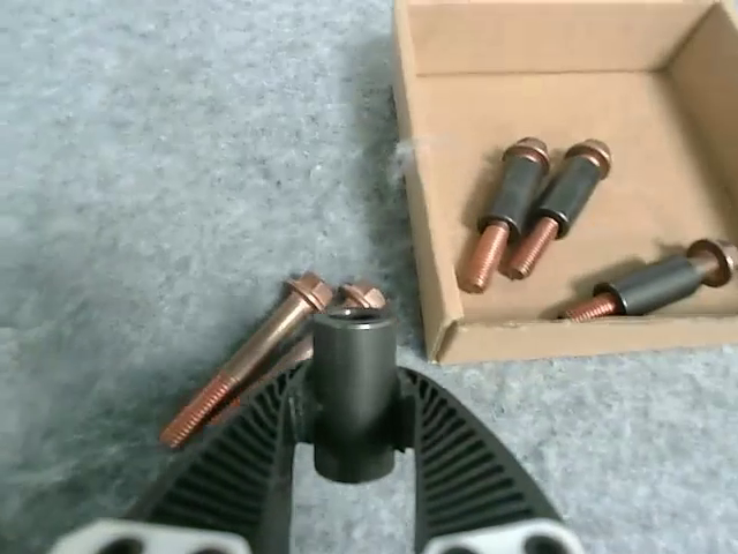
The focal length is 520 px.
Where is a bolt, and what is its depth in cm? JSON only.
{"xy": [588, 164], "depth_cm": 21.5}
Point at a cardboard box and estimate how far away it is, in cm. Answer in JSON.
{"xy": [637, 75], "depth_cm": 26.3}
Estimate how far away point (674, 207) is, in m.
0.23
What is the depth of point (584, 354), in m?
0.19
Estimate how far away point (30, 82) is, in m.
0.24
